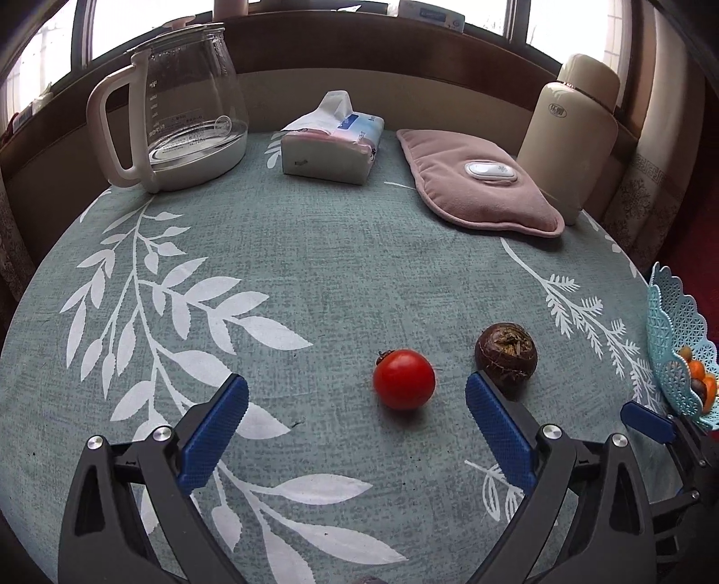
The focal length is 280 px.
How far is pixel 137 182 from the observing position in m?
0.209

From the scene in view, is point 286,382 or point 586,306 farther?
point 586,306

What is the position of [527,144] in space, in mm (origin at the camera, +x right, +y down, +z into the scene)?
(231, -206, 282)

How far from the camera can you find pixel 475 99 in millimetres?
400

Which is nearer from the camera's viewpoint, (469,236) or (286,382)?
(286,382)

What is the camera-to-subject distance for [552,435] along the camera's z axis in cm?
6.1

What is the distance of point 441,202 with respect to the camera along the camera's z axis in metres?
0.231

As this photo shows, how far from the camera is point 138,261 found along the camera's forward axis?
0.165 m

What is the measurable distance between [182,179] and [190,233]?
10.7 cm

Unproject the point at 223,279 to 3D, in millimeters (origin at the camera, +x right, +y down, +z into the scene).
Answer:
(-88, -11, 166)

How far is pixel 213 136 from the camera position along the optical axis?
0.840 ft

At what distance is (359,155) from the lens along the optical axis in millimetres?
240

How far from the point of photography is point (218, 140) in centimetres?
25.4

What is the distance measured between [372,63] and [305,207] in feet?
1.142

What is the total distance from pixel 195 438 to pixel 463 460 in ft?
0.386

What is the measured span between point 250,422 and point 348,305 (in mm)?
87

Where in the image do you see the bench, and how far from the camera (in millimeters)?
(279, 269), 176 millimeters

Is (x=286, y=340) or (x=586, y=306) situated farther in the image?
(x=586, y=306)
